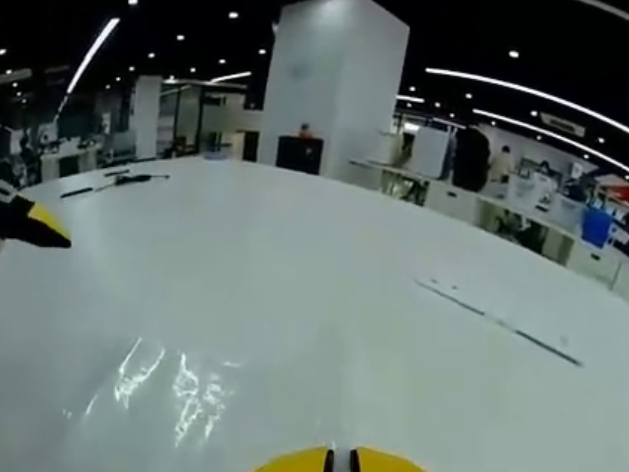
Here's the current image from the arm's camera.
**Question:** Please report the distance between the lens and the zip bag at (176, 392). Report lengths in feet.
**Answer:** 0.7

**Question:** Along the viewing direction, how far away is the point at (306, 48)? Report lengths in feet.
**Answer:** 8.7

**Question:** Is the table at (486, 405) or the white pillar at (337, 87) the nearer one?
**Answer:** table

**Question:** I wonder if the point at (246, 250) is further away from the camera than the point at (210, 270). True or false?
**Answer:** True

